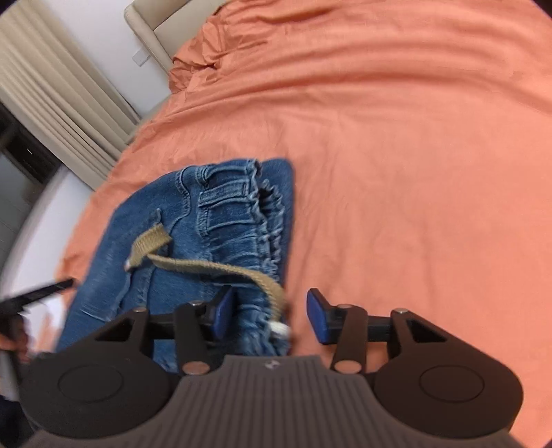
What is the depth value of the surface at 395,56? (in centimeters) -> 24.5 centimeters
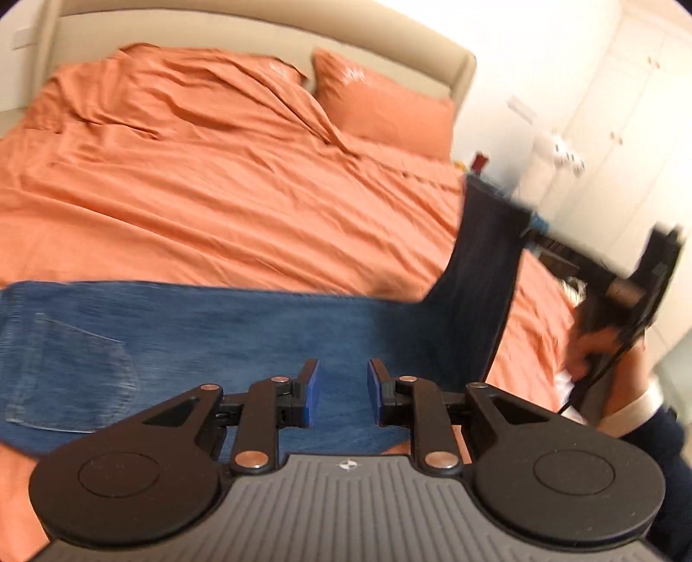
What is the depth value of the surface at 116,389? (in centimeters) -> 25.6 centimeters
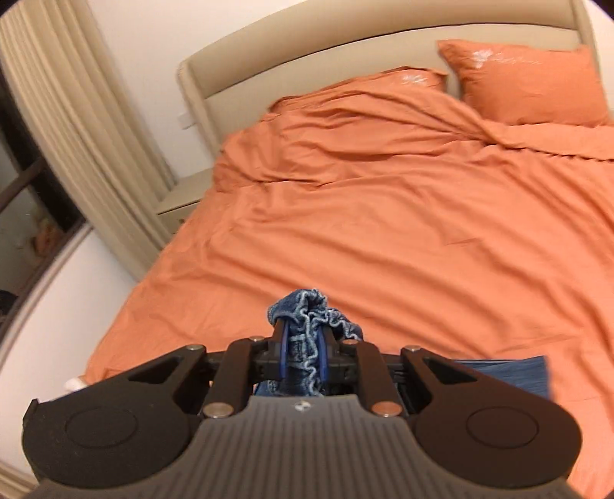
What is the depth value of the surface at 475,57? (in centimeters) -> 63.3 centimeters
